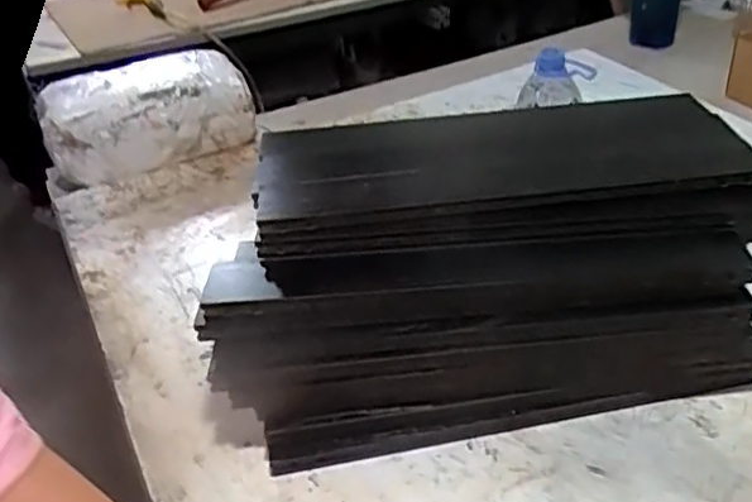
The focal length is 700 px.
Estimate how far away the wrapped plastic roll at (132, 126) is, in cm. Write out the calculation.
Edge pixels: (43, 141), (251, 92)
True size ~ 28.7 cm
Size in the image = sqrt((251 - 43)**2 + (141 - 92)**2) = 214 px
Depth = focal length * true size / size in the image = 700 * 28.7 / 214 = 93.9 cm
